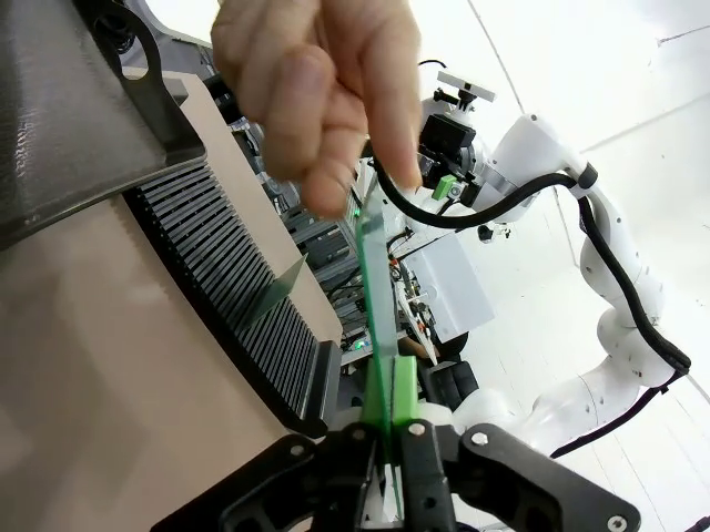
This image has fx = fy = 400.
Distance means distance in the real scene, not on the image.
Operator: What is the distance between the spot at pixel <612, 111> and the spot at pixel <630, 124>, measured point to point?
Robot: Approximately 29 cm.
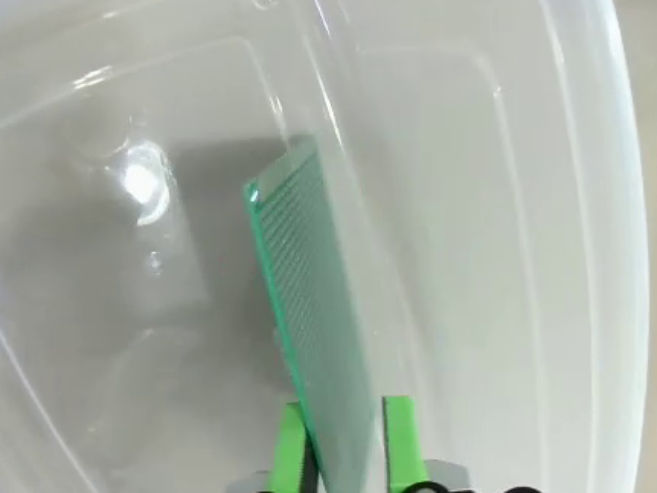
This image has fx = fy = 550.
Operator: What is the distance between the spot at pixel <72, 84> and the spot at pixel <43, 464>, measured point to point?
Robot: Approximately 13 cm.
